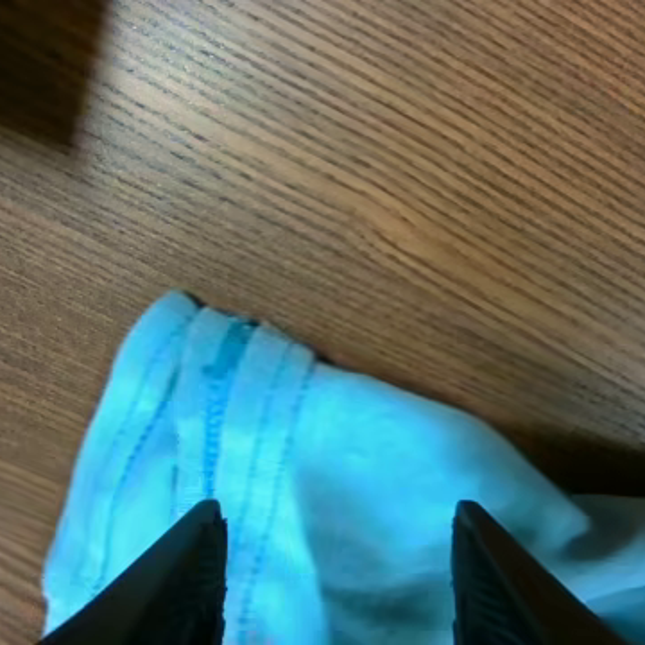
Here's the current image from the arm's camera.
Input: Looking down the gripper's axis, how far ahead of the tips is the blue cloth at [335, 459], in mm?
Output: 44
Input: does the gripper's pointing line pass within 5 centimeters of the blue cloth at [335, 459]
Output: yes
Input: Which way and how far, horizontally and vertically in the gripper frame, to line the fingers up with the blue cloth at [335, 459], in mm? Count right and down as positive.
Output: (-1, 22)
